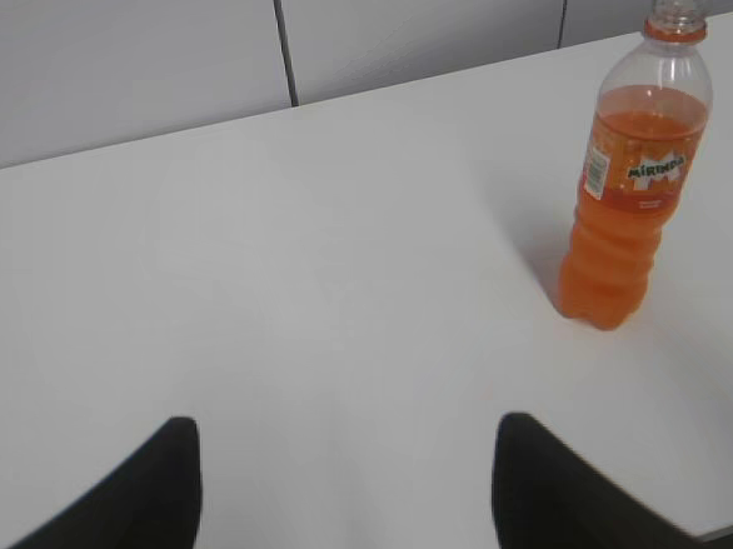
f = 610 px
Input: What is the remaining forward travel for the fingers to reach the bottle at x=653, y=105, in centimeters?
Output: 25.7 centimeters
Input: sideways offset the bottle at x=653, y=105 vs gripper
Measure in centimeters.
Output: 17.3 centimeters to the right
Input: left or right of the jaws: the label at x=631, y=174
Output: right
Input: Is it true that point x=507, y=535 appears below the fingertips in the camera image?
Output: yes
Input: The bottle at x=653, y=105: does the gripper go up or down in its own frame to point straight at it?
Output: up
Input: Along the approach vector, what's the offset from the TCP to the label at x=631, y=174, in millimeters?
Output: 266 millimeters
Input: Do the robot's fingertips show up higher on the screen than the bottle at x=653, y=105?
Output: no
